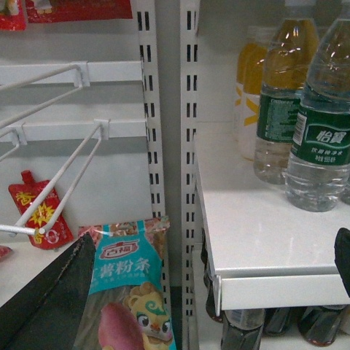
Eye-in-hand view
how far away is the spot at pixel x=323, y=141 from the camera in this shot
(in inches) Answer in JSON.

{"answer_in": 11.4}

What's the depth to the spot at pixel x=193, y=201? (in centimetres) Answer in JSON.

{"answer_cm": 64.7}

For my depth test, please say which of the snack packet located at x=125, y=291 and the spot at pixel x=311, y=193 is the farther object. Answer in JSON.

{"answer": "snack packet located at x=125, y=291"}

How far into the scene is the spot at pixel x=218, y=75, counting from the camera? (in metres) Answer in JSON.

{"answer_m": 0.516}

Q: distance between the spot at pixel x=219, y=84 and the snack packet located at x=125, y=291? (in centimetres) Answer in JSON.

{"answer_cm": 38.9}

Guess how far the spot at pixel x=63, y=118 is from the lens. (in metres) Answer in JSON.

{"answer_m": 0.527}

